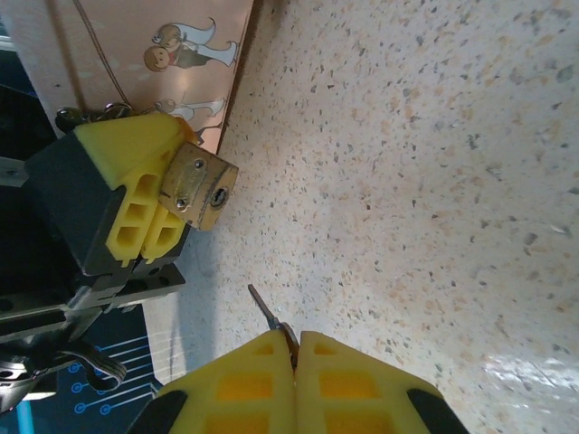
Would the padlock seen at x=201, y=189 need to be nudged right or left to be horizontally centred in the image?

right

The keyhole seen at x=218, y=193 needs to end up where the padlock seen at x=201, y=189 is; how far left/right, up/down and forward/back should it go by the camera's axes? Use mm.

left: 6mm, up: 2mm, back: 2mm

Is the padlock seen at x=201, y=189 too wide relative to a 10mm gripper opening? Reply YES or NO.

YES

